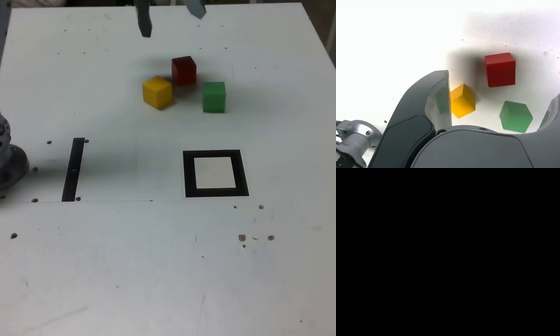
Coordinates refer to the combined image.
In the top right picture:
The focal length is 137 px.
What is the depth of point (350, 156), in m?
0.32
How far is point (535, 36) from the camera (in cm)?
20.5
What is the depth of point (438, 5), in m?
0.21
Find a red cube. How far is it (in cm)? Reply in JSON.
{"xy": [500, 69], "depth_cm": 19.9}
